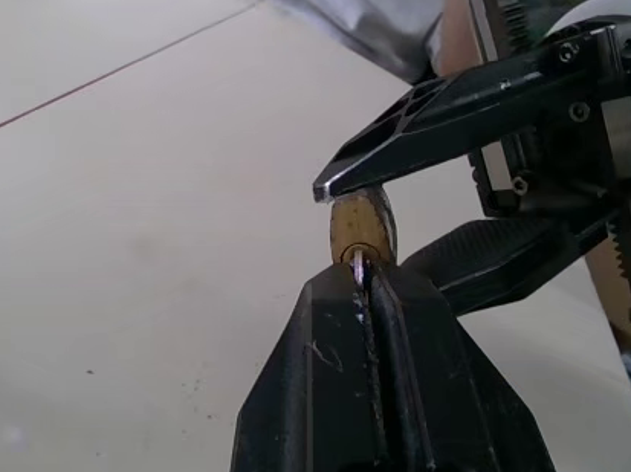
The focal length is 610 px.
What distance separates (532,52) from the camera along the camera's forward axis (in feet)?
0.45

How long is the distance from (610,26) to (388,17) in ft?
2.81

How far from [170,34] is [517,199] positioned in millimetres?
373

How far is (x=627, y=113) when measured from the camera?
0.14 m

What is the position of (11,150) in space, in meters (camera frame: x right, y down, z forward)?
(-0.140, -0.040, 0.274)

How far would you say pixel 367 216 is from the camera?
4.45 inches

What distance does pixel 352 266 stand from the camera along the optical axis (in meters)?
0.10

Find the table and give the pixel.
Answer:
(228, 72)

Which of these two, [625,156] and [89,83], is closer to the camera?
[625,156]

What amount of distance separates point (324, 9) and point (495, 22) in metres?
0.83

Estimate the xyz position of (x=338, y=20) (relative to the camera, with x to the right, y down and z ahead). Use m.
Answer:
(0.035, -0.335, 0.936)

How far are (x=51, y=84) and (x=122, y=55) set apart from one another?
0.08m

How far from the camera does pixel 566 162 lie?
0.15 metres

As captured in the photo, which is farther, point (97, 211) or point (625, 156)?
point (97, 211)

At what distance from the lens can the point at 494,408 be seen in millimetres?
66

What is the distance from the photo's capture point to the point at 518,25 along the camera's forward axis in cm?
16.4

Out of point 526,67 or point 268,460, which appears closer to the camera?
point 268,460

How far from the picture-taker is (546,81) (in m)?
0.13
